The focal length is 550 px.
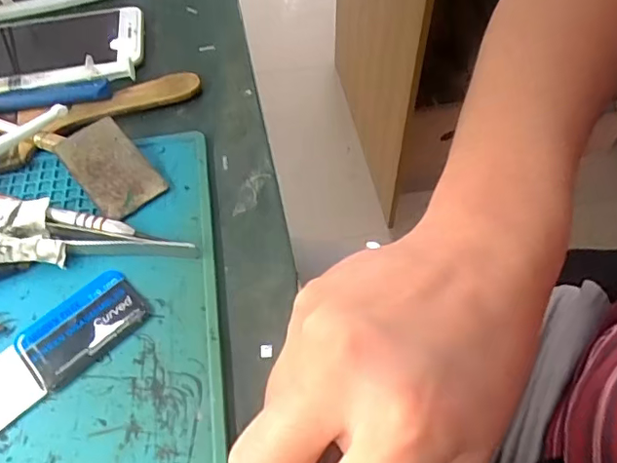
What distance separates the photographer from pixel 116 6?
38.1cm

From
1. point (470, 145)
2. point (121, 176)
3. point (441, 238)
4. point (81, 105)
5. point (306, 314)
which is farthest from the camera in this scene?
point (81, 105)

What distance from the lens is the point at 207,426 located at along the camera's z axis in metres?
0.219

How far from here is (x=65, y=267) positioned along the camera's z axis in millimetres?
260

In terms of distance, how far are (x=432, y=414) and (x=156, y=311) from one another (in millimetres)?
138

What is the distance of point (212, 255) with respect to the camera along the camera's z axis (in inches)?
10.40

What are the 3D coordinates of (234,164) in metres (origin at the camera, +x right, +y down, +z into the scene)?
(-0.042, -0.038, 0.302)

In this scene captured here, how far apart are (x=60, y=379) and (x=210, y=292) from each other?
7.3 centimetres

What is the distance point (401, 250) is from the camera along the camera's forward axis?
0.209 meters

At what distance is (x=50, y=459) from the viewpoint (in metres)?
0.212

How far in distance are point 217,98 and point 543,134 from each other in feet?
0.617

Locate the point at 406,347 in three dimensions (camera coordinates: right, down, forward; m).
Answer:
(0.029, 0.035, 0.169)

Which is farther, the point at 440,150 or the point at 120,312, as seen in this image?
the point at 440,150

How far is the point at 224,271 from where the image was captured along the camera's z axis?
0.262 m

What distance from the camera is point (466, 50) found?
108.3 cm

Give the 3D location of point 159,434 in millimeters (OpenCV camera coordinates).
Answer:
(-59, 80, 218)

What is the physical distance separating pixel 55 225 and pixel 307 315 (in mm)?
152

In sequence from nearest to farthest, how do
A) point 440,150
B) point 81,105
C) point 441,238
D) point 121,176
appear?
1. point 441,238
2. point 121,176
3. point 81,105
4. point 440,150

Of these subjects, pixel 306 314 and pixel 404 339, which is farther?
pixel 306 314

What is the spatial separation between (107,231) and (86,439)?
0.316ft

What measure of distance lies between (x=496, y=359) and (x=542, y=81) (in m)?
0.133

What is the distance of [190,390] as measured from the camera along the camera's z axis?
8.96 inches

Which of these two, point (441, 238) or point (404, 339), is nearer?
point (404, 339)
